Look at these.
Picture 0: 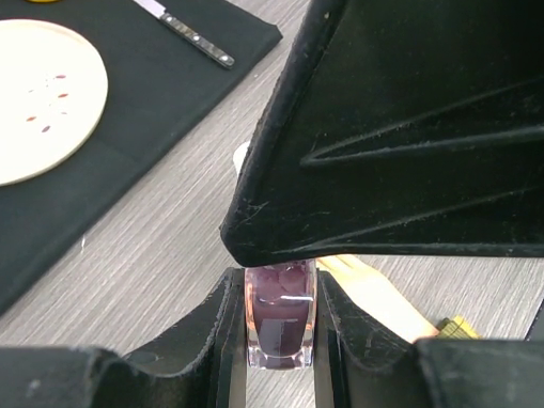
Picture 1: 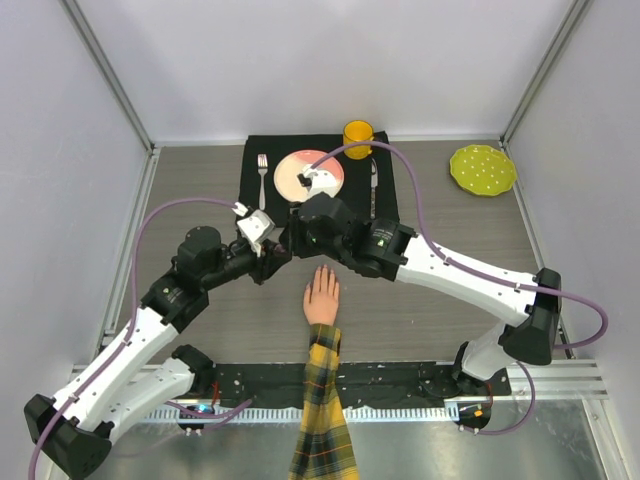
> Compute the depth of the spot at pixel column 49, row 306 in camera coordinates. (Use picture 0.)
It's roughly 0.36 metres from the lens.
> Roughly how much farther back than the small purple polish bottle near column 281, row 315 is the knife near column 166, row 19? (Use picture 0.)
Something like 0.38 metres.
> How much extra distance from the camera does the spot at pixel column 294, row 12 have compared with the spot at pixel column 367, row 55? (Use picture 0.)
I'd say 0.46 metres.
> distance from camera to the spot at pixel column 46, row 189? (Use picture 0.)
Its depth is about 0.40 metres.
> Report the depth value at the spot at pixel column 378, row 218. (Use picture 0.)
The depth is 0.08 metres.
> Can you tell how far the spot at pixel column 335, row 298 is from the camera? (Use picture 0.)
Depth: 0.11 metres.
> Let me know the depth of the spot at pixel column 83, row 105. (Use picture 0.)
Around 0.44 metres.
